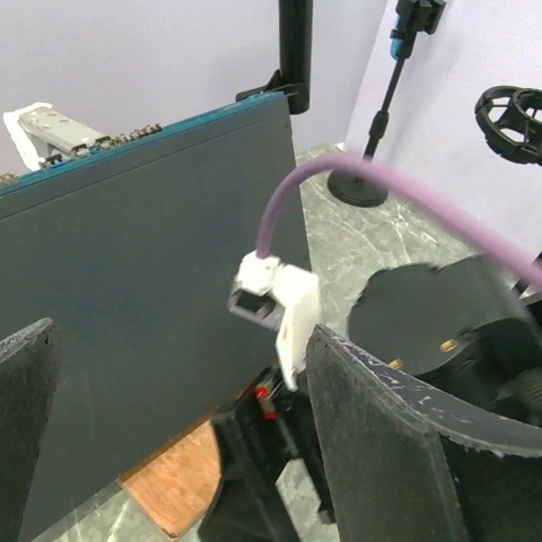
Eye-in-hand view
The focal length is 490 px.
Query: How much left-right adjustment before the fingers are lined up with the small tripod stand at 529,140?
Options: right 28cm | left 28cm
Result: right 28cm
Query: find the forward offset of the small tripod stand at 529,140 from the fingertips along the gripper's pointing direction
Options: 115cm | 56cm | 27cm | 13cm
Result: 27cm
